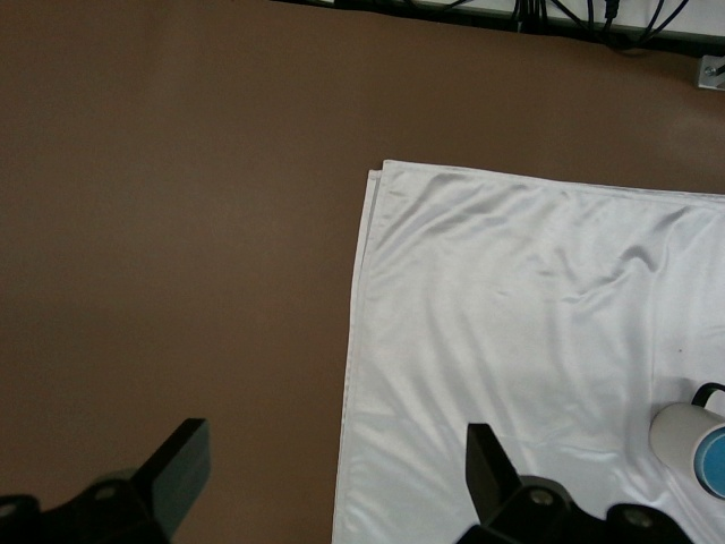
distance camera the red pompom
Not found
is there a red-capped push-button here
No
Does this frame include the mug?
Yes
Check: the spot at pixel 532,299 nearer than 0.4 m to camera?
No
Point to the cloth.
510,294
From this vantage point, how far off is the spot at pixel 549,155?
0.572 m
